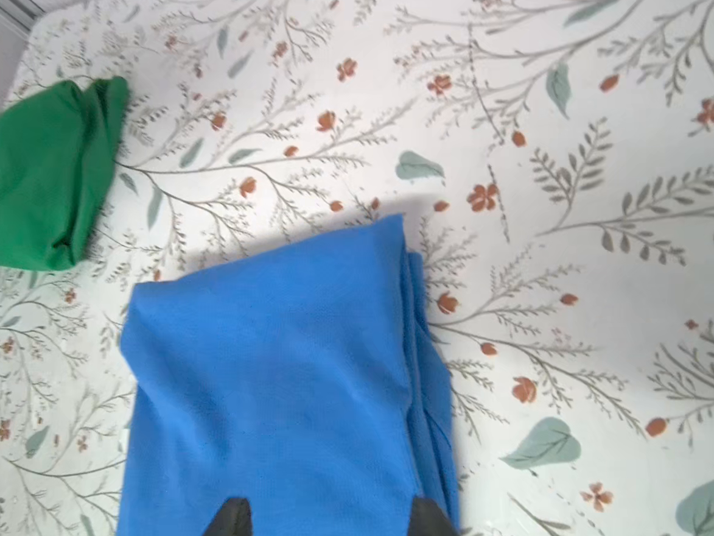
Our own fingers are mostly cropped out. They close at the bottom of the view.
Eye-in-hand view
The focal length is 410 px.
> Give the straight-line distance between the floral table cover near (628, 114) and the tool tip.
about 23.5 centimetres
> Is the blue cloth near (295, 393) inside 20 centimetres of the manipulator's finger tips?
yes
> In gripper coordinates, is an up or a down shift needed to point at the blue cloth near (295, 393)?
down
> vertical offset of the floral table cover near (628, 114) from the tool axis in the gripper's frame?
up: 6.8 centimetres
